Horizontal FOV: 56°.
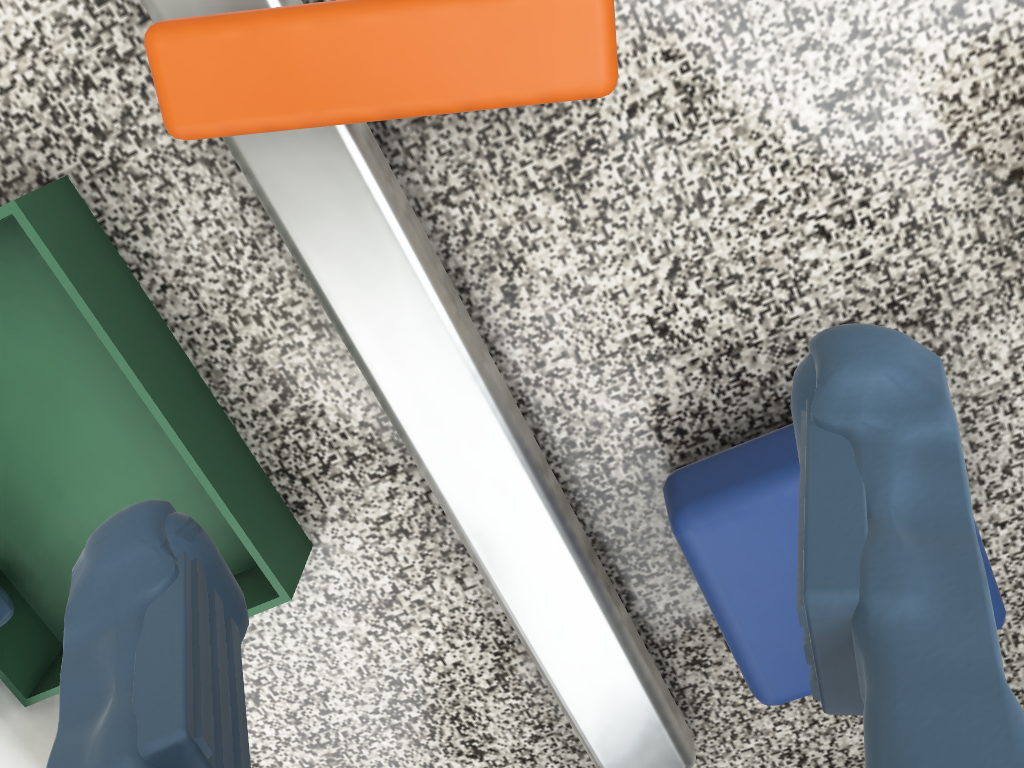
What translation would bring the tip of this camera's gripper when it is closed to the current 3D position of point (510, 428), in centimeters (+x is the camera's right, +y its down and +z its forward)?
(0.1, 0.3, 20.7)

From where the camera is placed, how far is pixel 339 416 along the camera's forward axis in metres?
0.352

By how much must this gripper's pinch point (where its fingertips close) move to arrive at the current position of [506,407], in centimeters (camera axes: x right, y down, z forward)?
(0.0, -0.5, 20.6)

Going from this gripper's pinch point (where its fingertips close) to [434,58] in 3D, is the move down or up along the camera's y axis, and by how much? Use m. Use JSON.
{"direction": "up", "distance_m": 0.094}

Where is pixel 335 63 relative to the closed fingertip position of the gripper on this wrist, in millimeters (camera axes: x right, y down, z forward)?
(-43, -93, 120)

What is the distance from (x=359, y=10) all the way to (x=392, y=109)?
0.025 m

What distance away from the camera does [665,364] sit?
13.39 inches

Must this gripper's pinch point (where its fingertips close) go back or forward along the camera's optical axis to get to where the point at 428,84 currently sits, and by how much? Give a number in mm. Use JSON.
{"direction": "forward", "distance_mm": 121}

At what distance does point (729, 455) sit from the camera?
32.3cm

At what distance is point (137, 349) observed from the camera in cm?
31.7

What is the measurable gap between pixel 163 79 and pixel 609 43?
11.4 cm

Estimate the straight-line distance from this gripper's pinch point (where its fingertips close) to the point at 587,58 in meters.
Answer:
0.152

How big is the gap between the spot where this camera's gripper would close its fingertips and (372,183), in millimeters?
193

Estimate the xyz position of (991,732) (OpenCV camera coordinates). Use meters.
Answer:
(0.034, 0.025, 0.068)

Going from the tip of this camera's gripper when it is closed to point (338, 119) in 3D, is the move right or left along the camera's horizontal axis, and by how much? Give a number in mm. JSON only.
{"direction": "left", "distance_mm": 44}

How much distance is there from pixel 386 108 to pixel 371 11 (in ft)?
0.077

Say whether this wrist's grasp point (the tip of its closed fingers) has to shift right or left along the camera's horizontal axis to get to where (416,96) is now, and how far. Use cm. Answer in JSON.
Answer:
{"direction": "left", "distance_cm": 2.3}

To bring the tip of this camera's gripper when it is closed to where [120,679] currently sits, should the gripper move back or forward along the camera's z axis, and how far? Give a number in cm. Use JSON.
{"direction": "back", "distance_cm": 2.4}

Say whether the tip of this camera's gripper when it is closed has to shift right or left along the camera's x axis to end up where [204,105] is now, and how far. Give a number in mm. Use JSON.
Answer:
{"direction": "left", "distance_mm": 78}

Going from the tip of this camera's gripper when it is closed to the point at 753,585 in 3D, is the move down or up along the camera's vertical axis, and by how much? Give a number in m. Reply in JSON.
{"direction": "down", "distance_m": 0.053}
